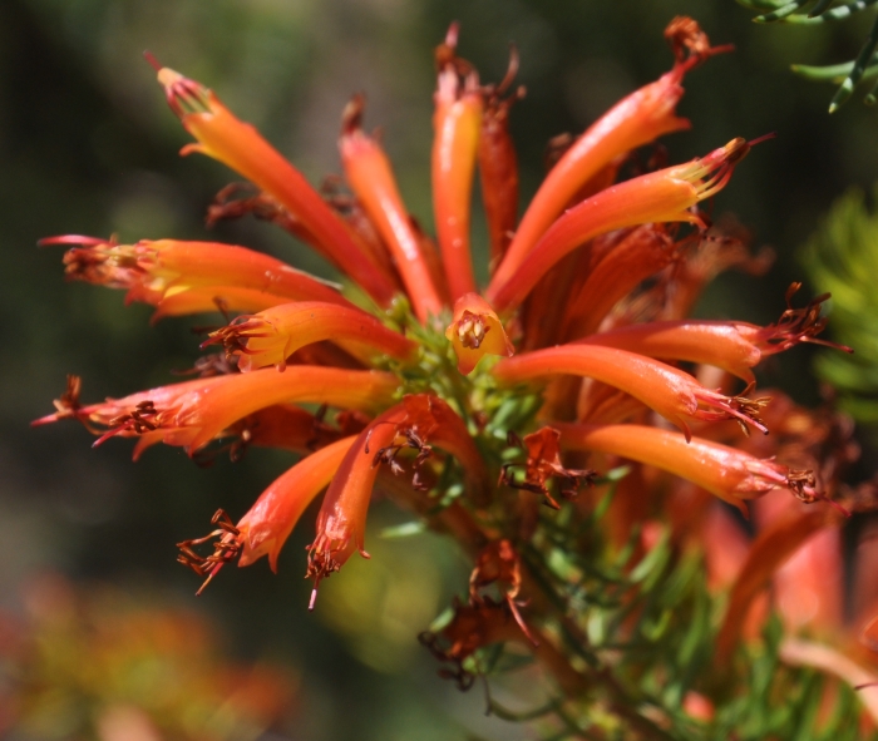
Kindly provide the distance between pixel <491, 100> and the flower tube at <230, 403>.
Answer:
34 mm
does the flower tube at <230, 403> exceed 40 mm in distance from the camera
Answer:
yes
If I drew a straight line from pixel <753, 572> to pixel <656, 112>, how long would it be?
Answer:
38 mm
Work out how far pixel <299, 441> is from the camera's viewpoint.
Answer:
99 mm
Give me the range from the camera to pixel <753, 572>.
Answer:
108 mm
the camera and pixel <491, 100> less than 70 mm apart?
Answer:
no
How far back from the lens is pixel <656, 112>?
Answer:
96 mm
